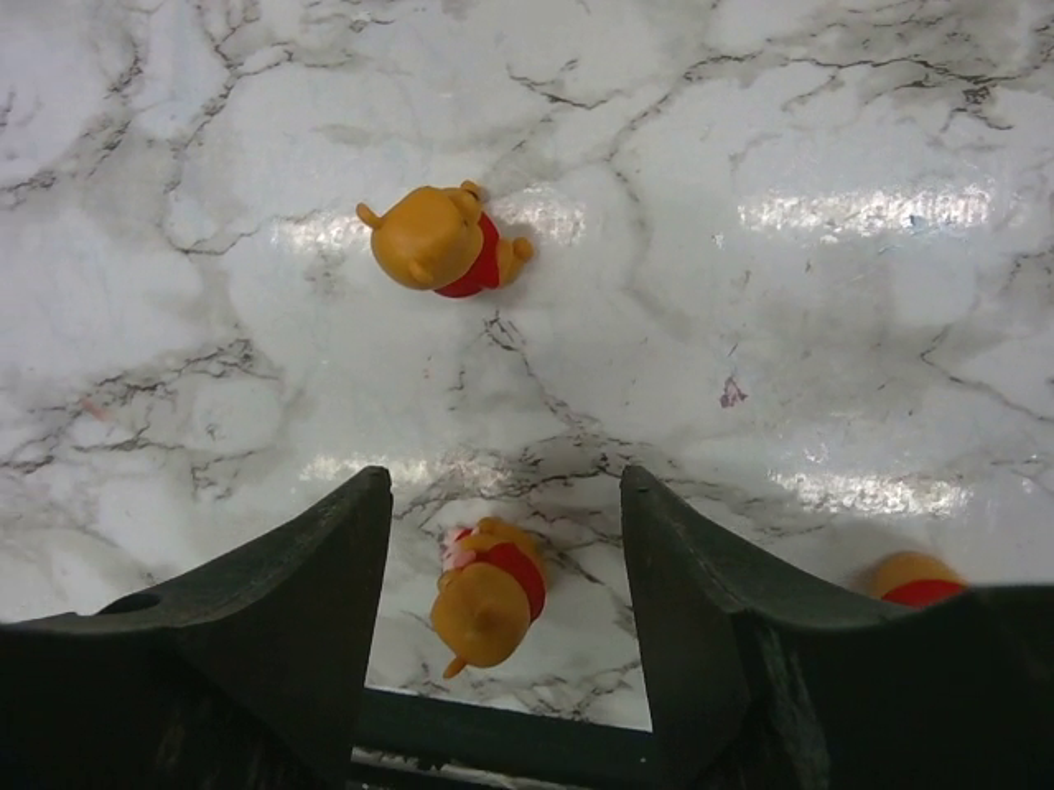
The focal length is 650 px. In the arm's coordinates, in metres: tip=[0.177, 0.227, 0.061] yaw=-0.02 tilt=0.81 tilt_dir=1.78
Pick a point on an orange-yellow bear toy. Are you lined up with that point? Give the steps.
Orange-yellow bear toy: at (433, 242)
Spot straight below the gripper: (549, 449)
Offset right in the picture ~ -0.016 m
Offset up in the picture ~ 0.055 m
Picture right, in the arm's axes = (cos(yaw), sin(yaw)) = (cos(-0.02), sin(-0.02)) = (1.000, -0.020)
Picture up, in the arm's axes = (-sin(yaw), cos(yaw)) = (0.020, 1.000)
Move = offset right * picture right + offset up * picture up = -0.016 * (1.000, -0.020) + 0.055 * (0.020, 1.000) = (-0.015, 0.055) m
New position = tip + move = (0.177, 0.227) + (-0.015, 0.055) = (0.162, 0.282) m
Length of the move = sqrt((-0.015)**2 + 0.055**2) = 0.057 m
Lined up (within 0.02 m)? 0.057 >= 0.02, so no
